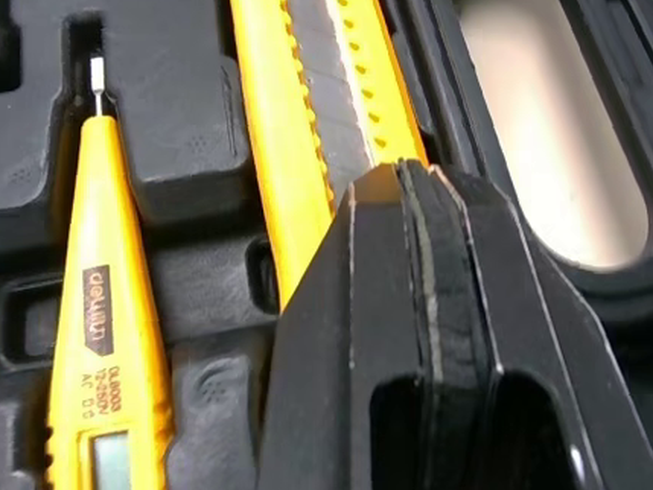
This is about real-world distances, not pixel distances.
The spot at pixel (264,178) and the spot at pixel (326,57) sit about 2.6 centimetres from each other.
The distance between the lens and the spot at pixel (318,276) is 6.8 centimetres.
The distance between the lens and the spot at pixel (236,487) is 9.2 centimetres.
